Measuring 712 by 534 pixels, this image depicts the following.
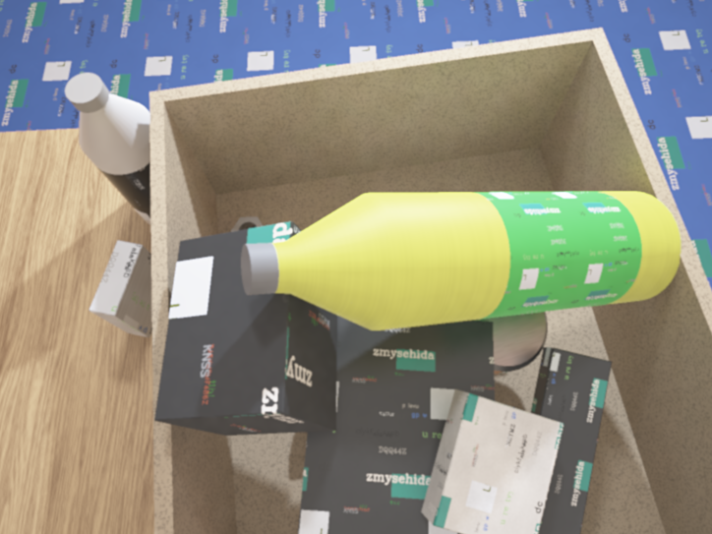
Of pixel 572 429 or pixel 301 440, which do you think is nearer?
pixel 572 429

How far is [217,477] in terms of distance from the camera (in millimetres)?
460

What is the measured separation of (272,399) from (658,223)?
0.299 m

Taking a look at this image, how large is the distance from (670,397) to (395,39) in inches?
55.35

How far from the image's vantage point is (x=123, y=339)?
56.5 cm

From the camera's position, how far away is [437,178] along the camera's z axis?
2.028ft

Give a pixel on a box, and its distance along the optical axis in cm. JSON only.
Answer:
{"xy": [244, 347], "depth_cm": 34.1}

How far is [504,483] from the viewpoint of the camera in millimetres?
368

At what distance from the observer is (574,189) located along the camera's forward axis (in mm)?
555

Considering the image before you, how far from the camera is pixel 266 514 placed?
500 millimetres

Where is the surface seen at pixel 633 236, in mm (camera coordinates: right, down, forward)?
(195, -21, 382)

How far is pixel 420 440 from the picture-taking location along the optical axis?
40.2 cm

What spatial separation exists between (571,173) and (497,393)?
236mm

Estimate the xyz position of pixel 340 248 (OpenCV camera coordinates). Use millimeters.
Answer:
(-9, -11, 314)

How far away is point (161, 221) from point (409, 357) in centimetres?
21.9

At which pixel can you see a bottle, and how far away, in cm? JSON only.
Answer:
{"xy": [471, 256], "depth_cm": 32.9}

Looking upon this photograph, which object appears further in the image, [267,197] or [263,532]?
[267,197]

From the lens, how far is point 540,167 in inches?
24.38

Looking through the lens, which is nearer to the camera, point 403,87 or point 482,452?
point 482,452
